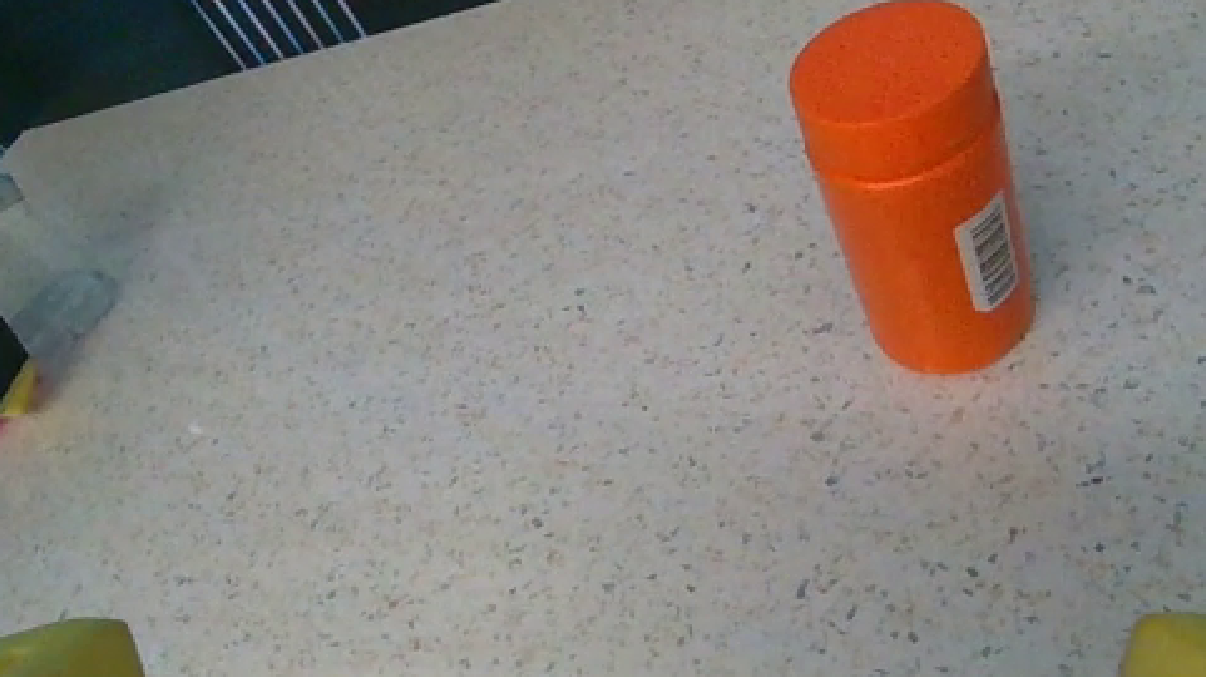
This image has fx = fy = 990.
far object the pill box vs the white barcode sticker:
the pill box
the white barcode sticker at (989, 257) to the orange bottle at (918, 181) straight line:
0.04m
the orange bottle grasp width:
0.05m
